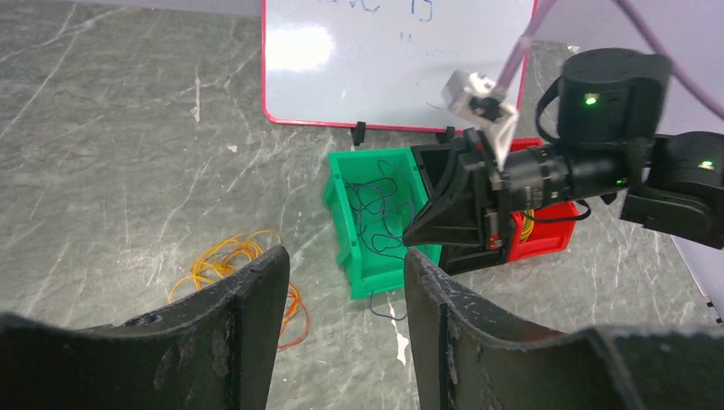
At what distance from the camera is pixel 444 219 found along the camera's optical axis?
1.170 feet

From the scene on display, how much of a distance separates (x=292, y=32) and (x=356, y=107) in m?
0.137

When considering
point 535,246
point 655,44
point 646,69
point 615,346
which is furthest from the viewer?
point 655,44

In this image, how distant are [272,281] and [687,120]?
908 millimetres

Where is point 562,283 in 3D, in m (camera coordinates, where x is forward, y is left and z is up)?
(0.587, -0.322, -0.121)

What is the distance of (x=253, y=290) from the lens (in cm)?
10.0

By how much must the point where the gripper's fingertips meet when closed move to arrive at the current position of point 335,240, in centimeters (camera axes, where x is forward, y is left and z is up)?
(36.2, 2.9, -2.8)

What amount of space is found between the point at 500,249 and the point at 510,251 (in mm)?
17

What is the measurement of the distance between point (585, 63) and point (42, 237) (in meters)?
0.573

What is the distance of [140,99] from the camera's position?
51.8cm

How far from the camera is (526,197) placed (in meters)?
0.322

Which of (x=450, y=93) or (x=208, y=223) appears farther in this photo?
(x=208, y=223)

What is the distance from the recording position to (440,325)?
8.2 centimetres

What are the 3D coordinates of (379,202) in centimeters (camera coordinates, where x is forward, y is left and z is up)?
(55.1, -2.7, 0.7)

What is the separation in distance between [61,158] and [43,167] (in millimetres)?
21

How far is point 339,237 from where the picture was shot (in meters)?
0.506

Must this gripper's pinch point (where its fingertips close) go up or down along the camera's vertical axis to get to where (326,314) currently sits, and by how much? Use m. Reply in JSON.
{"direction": "down", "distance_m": 0.119}

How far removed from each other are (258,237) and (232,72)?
0.279 metres

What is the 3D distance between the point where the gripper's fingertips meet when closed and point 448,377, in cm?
8.0

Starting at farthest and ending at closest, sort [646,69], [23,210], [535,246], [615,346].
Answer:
[535,246] > [23,210] > [646,69] > [615,346]

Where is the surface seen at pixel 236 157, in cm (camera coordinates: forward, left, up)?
(52.2, 17.6, 7.0)

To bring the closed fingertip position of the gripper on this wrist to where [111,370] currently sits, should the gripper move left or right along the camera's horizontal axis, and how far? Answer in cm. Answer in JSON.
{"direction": "left", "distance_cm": 2.7}

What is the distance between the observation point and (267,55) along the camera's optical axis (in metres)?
0.519

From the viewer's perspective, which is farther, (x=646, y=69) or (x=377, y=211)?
(x=377, y=211)

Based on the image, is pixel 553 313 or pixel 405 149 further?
pixel 553 313

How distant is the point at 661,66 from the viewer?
0.260 m

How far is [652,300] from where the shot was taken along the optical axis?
0.625 metres
